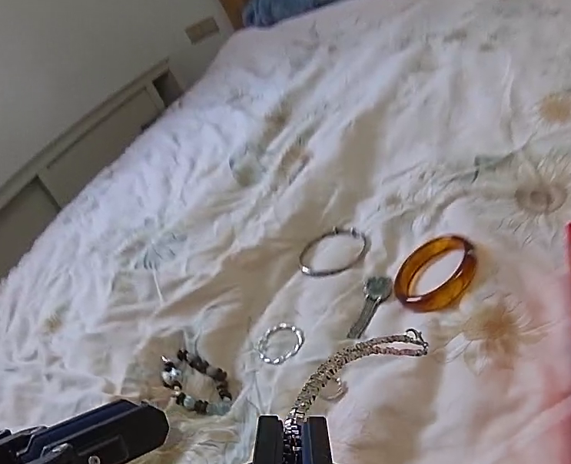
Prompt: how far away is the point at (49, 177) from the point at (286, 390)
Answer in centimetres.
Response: 162.1cm or so.

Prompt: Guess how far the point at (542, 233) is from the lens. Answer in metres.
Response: Somewhere near 0.352m.

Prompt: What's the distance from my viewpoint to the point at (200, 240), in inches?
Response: The depth is 22.8in.

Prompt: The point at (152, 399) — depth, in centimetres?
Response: 38.1cm or so.

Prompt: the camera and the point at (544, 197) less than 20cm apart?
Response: no

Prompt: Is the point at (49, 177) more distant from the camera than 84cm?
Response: yes

